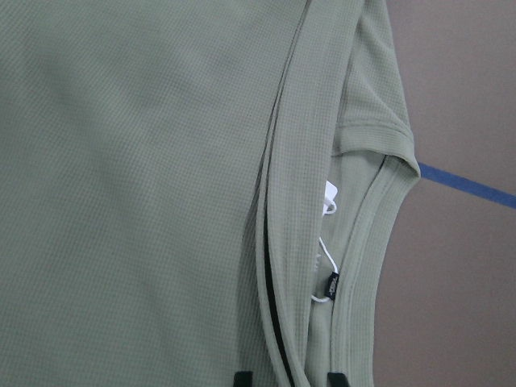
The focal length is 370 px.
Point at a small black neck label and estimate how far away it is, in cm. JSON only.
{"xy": [330, 290], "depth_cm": 20.8}
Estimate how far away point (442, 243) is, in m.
0.242
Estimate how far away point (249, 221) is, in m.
0.211
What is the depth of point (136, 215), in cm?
19.7
